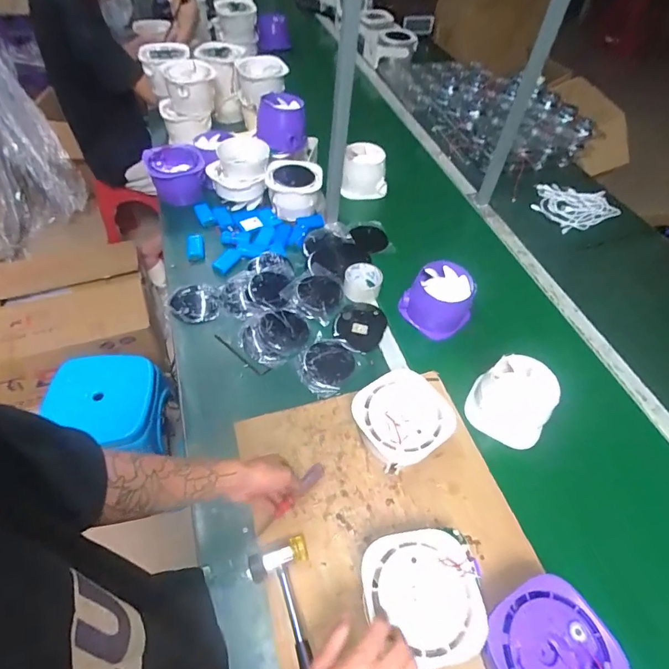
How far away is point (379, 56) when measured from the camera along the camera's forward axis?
1.967 meters

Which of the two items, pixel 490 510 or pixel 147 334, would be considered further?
pixel 147 334

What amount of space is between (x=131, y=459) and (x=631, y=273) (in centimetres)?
127.1

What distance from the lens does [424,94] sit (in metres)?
1.695

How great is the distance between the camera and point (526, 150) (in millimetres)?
1338

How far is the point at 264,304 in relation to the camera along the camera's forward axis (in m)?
0.903

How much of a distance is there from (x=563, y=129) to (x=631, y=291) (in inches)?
23.52

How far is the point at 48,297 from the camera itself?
1421 millimetres

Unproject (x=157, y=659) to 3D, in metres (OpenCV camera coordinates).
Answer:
(-0.143, 0.262, 0.346)

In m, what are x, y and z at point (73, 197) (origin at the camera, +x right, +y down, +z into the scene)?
(-1.192, -0.628, 1.959)

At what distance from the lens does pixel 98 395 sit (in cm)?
111.8

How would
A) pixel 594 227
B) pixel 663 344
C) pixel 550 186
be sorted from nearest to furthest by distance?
pixel 663 344 → pixel 594 227 → pixel 550 186

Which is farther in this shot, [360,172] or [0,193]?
[0,193]

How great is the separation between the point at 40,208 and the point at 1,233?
280 millimetres

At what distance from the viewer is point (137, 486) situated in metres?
0.435

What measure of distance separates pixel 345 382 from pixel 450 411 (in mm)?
212

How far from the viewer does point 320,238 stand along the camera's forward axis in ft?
3.513

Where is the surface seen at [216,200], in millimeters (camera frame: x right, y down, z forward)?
(-315, -358, 1142)

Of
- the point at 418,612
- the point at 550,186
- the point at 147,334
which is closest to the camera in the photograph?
the point at 418,612

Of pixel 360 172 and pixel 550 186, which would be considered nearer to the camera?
pixel 360 172

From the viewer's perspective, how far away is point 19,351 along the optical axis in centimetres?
136.9

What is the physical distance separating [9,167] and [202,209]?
1422 millimetres

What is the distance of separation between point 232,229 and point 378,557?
794 millimetres
